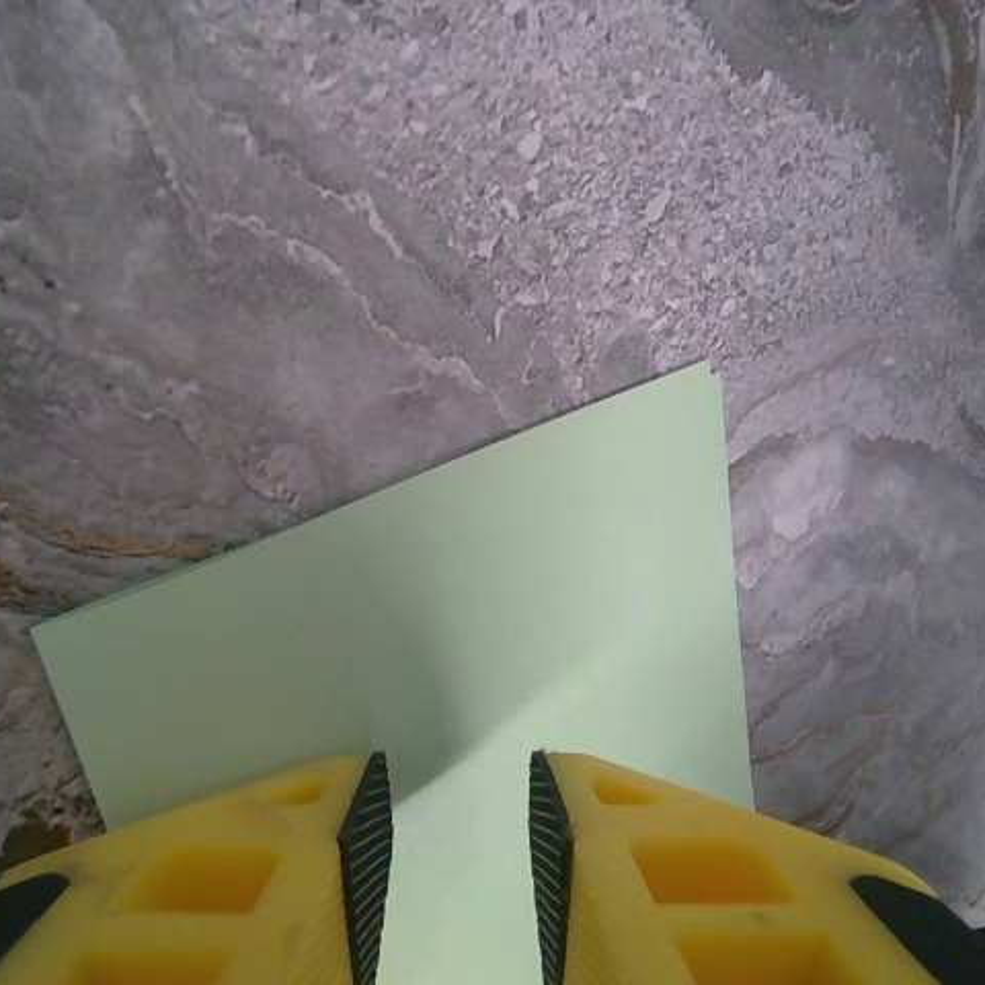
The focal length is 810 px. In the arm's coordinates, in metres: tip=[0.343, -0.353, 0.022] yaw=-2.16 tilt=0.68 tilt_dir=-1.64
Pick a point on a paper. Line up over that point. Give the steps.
Paper: at (528, 596)
Going straight down, the gripper lands at: (421, 771)
Error right in the picture ≈ 0.016 m
Error up in the picture ≈ 0.020 m
Picture right, in the arm's axes = (cos(yaw), sin(yaw)) = (cos(-2.16), sin(-2.16)) = (-0.556, -0.831)
Picture up, in the arm's axes = (-sin(yaw), cos(yaw)) = (0.831, -0.556)
Move = error right * picture right + error up * picture up = 0.016 * (-0.556, -0.831) + 0.020 * (0.831, -0.556) = (0.008, -0.024) m
Target = tip + move = (0.343, -0.353) + (0.008, -0.024) = (0.351, -0.377) m
Length of the move = sqrt(0.008^2 + (-0.024)^2) = 0.025 m
Lined up before the move (within 0.02 m)? 0.025 >= 0.02, so no
